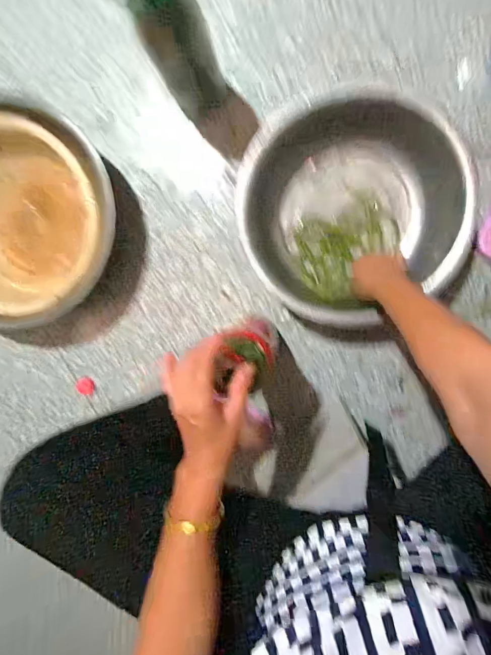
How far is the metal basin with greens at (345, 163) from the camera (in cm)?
64.8
